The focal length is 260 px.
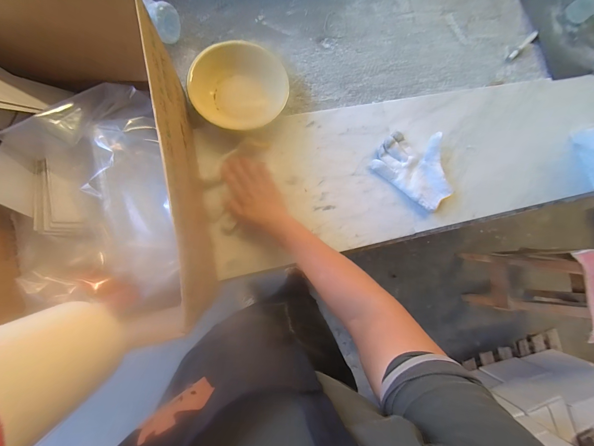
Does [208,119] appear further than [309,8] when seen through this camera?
No

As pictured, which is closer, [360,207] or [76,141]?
[76,141]

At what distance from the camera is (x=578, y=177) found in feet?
2.08

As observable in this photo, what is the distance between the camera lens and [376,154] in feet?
1.82

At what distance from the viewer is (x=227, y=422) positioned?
0.20 metres

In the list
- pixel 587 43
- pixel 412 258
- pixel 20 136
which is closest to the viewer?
pixel 20 136

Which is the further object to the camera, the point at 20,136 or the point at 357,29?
the point at 357,29

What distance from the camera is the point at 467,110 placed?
598 mm

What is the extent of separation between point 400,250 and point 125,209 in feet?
5.25

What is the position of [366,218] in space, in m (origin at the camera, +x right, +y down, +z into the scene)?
(0.152, -0.010, 0.563)

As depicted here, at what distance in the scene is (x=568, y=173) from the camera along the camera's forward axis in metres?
0.63

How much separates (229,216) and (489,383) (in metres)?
1.60

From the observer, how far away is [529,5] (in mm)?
645

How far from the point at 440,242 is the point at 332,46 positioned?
4.593 feet

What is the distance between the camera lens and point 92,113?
0.41 meters

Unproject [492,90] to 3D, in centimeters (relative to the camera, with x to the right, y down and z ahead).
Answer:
(47.1, -32.0, 61.6)

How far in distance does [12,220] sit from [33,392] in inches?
13.43

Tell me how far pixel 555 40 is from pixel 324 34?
587 mm

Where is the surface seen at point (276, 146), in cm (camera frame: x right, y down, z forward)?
(-4.2, -15.6, 52.1)

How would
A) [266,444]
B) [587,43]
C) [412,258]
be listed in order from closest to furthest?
[266,444] → [587,43] → [412,258]

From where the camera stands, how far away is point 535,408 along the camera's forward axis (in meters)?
1.11

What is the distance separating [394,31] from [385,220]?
0.45 metres

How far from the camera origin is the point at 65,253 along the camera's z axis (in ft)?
1.31
